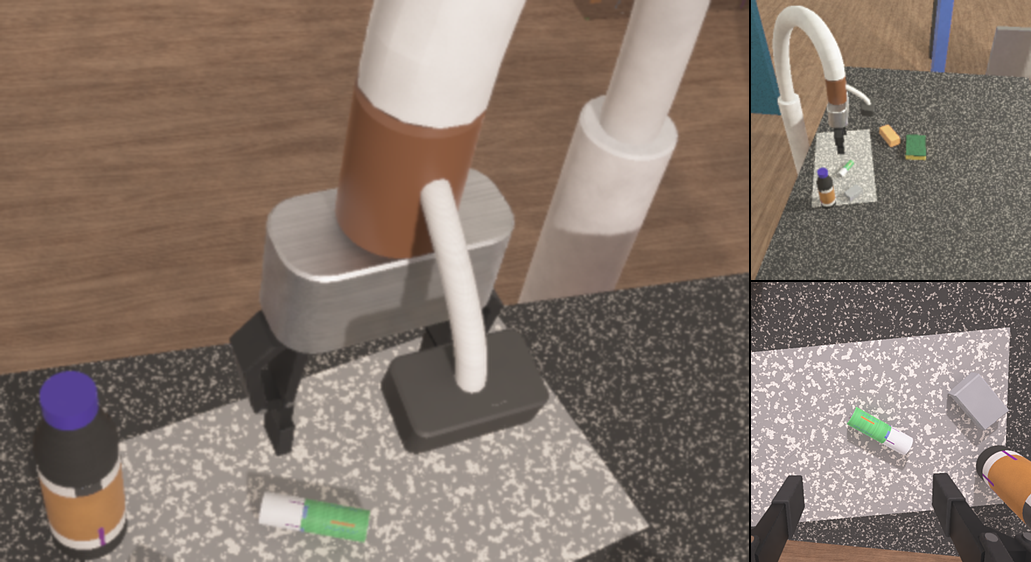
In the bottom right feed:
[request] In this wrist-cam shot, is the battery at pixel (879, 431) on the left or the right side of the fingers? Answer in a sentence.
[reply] The side of the gripper that the battery at pixel (879, 431) is on is the right.
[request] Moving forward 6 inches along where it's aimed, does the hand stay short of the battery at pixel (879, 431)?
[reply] Nope.
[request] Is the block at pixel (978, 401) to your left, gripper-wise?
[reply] Nope.
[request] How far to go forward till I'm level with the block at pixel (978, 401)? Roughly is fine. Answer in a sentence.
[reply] To be level with the block at pixel (978, 401), the gripper must still advance 10 centimeters.
